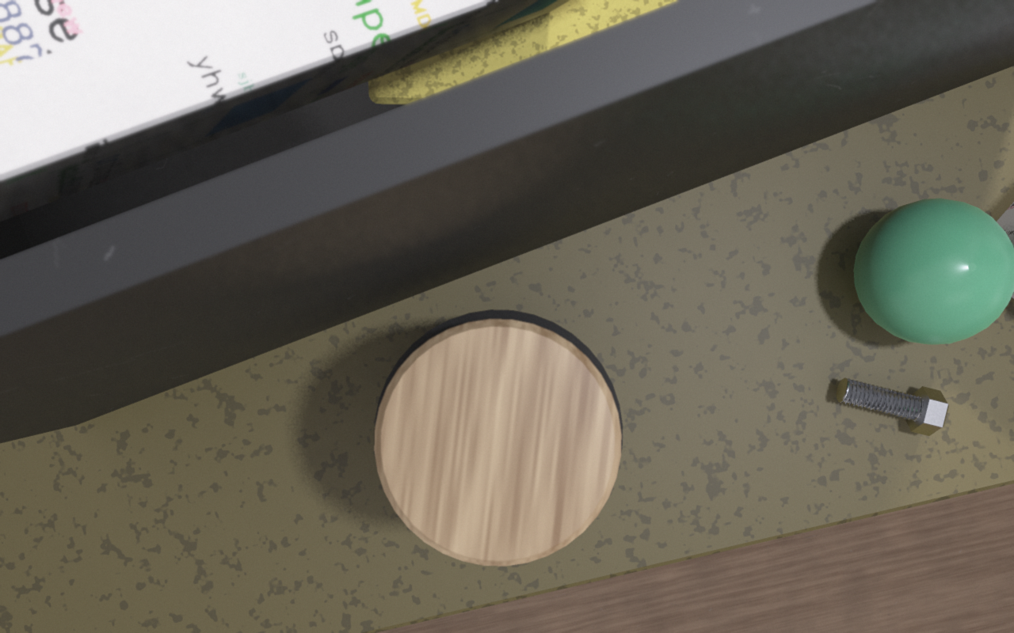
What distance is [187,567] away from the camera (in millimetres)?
335

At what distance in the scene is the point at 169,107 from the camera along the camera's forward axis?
14.2 cm

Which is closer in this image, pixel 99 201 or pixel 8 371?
pixel 8 371

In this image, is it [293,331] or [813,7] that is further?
[293,331]

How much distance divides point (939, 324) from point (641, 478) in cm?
12.1

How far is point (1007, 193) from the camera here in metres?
0.337

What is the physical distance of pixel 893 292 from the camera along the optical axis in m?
0.295

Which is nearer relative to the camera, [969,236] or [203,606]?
[969,236]

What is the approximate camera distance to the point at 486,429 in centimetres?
22.5

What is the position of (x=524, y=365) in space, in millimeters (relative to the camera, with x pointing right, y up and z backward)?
(4, -13, -225)

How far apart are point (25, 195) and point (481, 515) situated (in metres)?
0.129

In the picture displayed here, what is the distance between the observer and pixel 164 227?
0.116m

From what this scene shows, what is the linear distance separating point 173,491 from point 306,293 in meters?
0.178

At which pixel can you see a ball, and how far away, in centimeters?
(935,271), 28.6 centimeters

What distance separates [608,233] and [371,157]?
228mm

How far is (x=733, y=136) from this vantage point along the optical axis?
0.211 meters

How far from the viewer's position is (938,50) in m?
0.196

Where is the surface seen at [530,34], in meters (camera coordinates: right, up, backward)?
(0.007, 0.083, -0.251)
